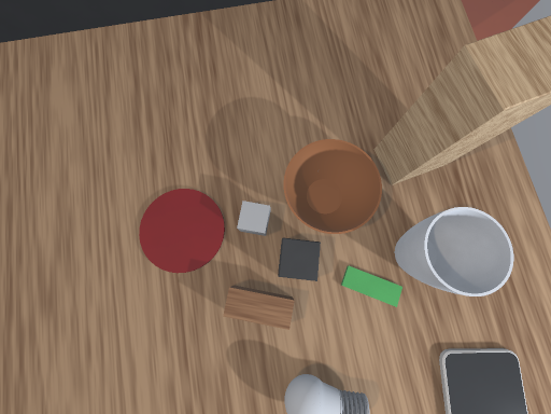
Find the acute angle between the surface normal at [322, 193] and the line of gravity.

0 deg.

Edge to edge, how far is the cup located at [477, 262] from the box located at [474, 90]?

5 cm.

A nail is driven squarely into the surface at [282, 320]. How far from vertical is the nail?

0 deg.

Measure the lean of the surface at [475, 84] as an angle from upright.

0 deg.

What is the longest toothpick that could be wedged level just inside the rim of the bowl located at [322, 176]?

9 cm.

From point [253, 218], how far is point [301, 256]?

6 cm.

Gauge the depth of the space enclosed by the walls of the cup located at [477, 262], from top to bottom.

8 cm.

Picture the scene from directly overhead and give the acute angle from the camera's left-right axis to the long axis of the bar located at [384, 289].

21 deg.

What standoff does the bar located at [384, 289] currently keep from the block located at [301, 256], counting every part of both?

3 cm.

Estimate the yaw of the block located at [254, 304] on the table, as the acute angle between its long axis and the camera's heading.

80 deg.

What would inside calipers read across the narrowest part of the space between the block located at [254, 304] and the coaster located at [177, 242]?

4 cm.

